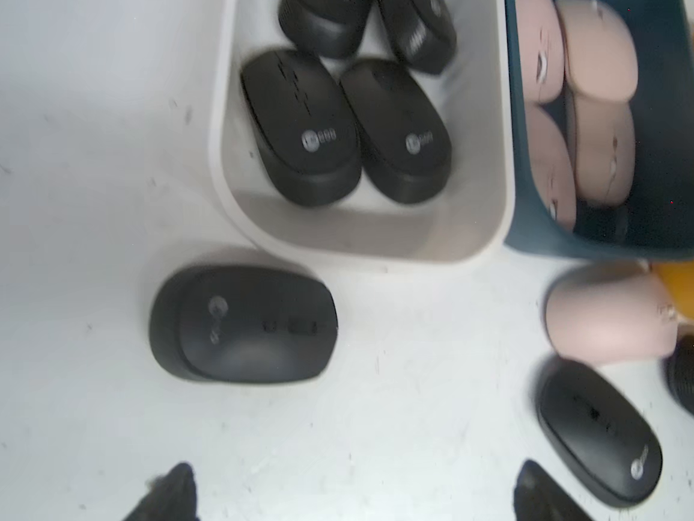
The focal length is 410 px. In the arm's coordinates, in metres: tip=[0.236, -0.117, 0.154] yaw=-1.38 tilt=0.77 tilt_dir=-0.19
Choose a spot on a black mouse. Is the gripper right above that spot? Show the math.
Black mouse: at (245, 325)
Going straight down, the gripper lands at: (268, 406)
Error right in the picture ~ -0.017 m
Error up in the picture ~ 0.040 m
Picture right, in the arm's axes = (cos(yaw), sin(yaw)) = (cos(-1.38), sin(-1.38)) = (0.190, -0.982)
Picture up, in the arm's axes = (-sin(yaw), cos(yaw)) = (0.982, 0.190)
Move = error right * picture right + error up * picture up = -0.017 * (0.190, -0.982) + 0.040 * (0.982, 0.190) = (0.036, 0.024) m
Target = tip + move = (0.236, -0.117) + (0.036, 0.024) = (0.272, -0.093) m
Distance to move = sqrt(0.036**2 + 0.024**2) = 0.043 m
Lined up (within 0.02 m)? 0.043 >= 0.02, so no
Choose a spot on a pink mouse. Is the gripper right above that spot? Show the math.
Pink mouse: at (538, 21)
Going straight down, the gripper lands at: (268, 406)
Error right in the picture ~ 0.179 m
Error up in the picture ~ 0.247 m
Picture right, in the arm's axes = (cos(yaw), sin(yaw)) = (cos(-1.38), sin(-1.38)) = (0.190, -0.982)
Picture up, in the arm's axes = (-sin(yaw), cos(yaw)) = (0.982, 0.190)
Move = error right * picture right + error up * picture up = 0.179 * (0.190, -0.982) + 0.247 * (0.982, 0.190) = (0.277, -0.129) m
Target = tip + move = (0.236, -0.117) + (0.277, -0.129) = (0.513, -0.246) m
Distance to move = sqrt(0.277**2 + (-0.129)**2) = 0.306 m
Lined up (within 0.02 m)? 0.306 >= 0.02, so no
